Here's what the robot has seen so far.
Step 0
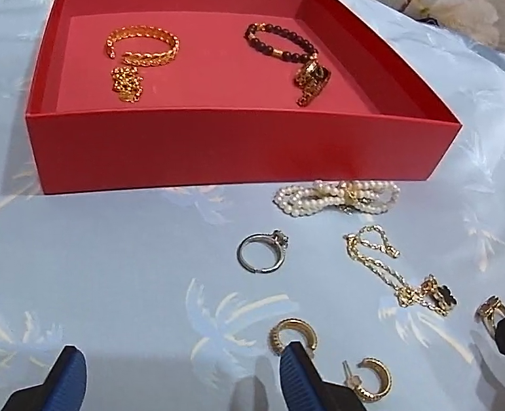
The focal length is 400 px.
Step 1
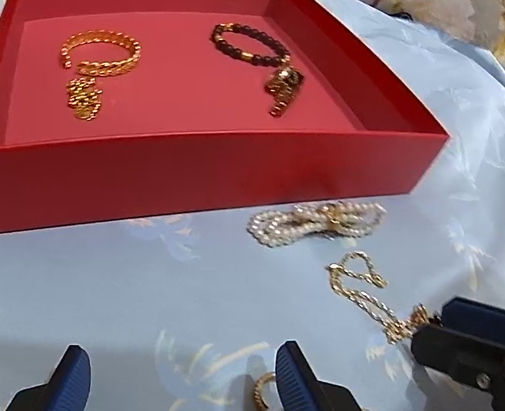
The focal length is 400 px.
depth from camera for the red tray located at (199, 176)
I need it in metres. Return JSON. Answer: {"answer_m": 0.17}
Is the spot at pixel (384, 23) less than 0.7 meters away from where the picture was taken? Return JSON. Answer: {"answer": true}
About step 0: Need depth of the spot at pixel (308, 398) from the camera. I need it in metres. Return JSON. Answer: {"answer_m": 0.09}
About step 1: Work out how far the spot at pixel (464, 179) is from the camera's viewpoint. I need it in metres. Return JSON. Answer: {"answer_m": 0.28}
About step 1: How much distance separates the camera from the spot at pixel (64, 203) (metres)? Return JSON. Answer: {"answer_m": 0.15}
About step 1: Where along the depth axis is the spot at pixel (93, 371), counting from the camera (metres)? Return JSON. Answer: {"answer_m": 0.12}
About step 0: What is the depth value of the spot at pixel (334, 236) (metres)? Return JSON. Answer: {"answer_m": 0.20}
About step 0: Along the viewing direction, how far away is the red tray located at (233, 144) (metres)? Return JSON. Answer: {"answer_m": 0.19}
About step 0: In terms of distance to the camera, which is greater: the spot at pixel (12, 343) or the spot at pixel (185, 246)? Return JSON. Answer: {"answer": "spot at pixel (185, 246)"}
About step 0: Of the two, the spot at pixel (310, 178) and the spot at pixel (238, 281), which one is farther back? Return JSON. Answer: {"answer": "spot at pixel (310, 178)"}
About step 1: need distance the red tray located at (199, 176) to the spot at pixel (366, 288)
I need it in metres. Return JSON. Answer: {"answer_m": 0.09}
